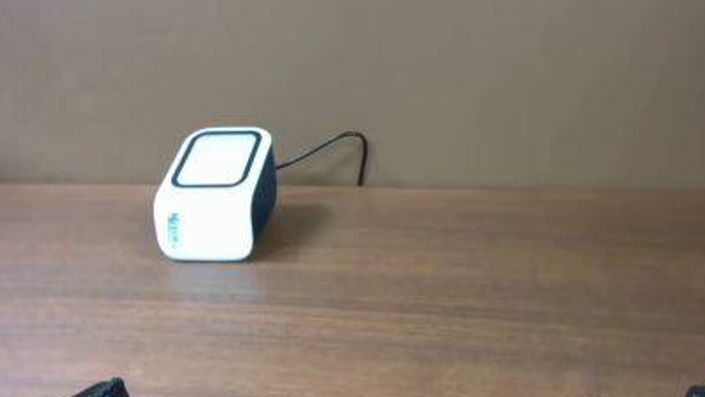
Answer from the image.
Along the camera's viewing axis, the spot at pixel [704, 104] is 20.8 inches out.
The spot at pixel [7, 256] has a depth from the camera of 22.4 inches.
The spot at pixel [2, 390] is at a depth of 15.4 inches.
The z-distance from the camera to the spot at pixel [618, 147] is 22.3 inches.
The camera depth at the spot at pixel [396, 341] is 15.6 inches.
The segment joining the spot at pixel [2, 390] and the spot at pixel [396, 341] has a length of 10.3 inches.
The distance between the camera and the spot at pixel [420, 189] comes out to 24.6 inches.
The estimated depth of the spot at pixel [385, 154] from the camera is 24.8 inches.
